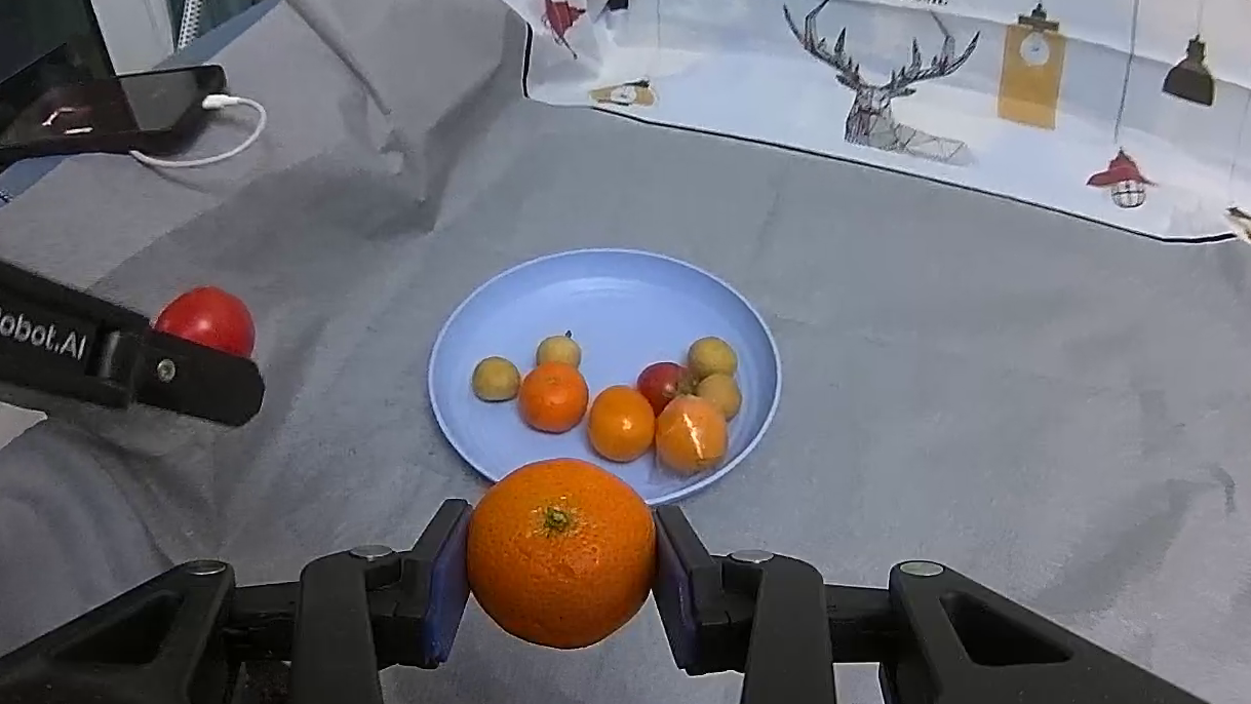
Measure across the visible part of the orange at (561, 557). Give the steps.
Actual size ≈ 3.3 cm
Opposite edges: (561, 460), (561, 649)
Size in pixels = 649 - 460 = 189 px
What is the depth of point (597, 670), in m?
0.324
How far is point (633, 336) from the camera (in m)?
0.463
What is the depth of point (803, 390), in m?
0.434
